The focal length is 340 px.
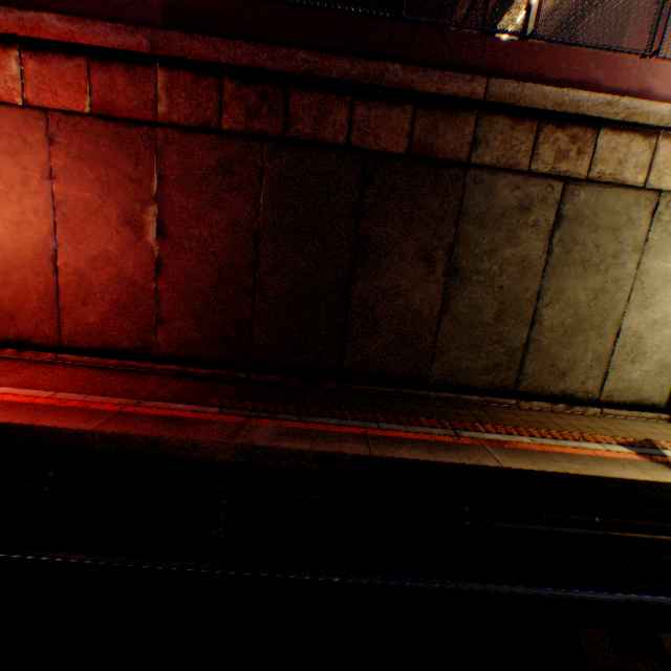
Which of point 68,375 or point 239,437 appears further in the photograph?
point 68,375

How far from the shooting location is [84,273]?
6.91 m

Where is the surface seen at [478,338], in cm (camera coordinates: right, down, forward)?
(315, 6, 739)

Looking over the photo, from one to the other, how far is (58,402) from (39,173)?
4531 mm

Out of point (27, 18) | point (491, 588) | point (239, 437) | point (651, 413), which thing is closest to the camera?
point (491, 588)

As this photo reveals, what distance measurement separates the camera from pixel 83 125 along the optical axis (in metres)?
6.33

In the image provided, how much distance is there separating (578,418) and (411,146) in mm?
6704

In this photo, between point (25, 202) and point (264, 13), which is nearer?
point (264, 13)

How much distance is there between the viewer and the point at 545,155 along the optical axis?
21.6ft

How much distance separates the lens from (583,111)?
6.30 meters

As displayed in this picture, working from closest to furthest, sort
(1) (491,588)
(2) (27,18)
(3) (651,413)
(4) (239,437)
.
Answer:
(1) (491,588), (4) (239,437), (2) (27,18), (3) (651,413)

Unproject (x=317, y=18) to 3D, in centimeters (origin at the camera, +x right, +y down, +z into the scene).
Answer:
(-34, -586, 620)

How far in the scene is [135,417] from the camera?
206 inches

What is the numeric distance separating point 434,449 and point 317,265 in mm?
4157

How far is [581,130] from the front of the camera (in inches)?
257

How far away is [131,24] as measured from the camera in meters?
6.16

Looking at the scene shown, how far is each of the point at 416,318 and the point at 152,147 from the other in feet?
20.5

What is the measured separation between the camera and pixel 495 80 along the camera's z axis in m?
6.15

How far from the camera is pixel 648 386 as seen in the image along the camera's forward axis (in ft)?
25.4

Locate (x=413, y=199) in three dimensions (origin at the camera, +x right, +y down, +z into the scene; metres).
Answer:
(1.57, -2.73, 6.75)

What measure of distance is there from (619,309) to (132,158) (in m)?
10.5

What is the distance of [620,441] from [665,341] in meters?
2.98

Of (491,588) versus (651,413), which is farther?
(651,413)
